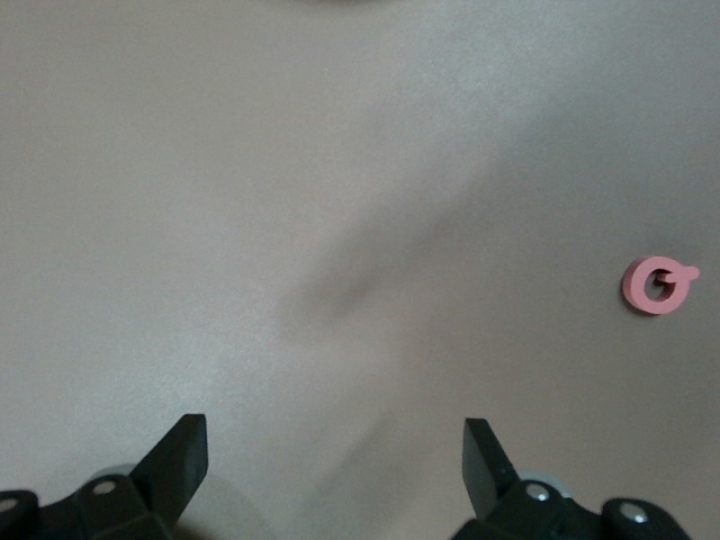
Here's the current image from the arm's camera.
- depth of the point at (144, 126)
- 240 mm.
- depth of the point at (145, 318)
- 248 mm.
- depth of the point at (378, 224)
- 244 mm.
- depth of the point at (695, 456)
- 255 mm.
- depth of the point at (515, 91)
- 239 mm.
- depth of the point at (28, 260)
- 246 mm.
